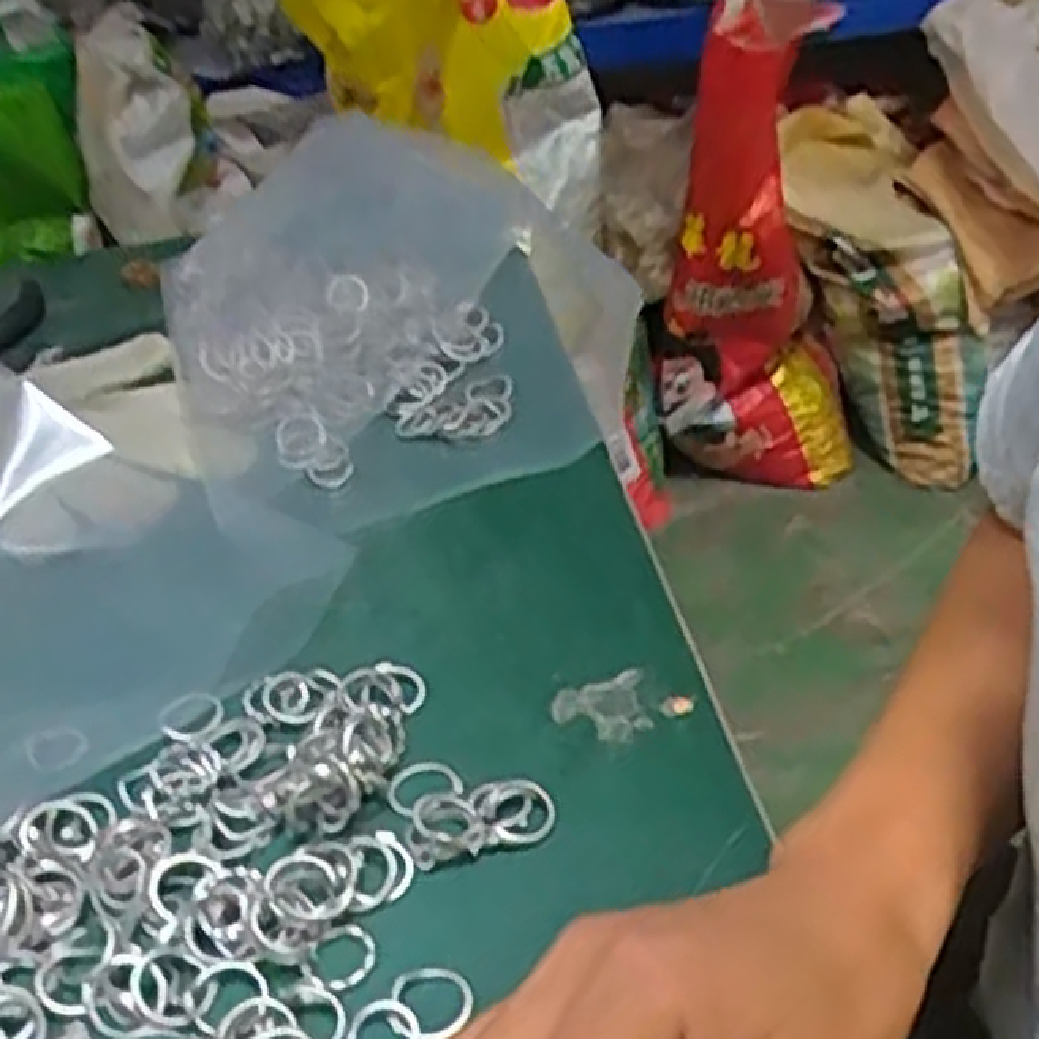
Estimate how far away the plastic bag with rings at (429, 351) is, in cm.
58.7
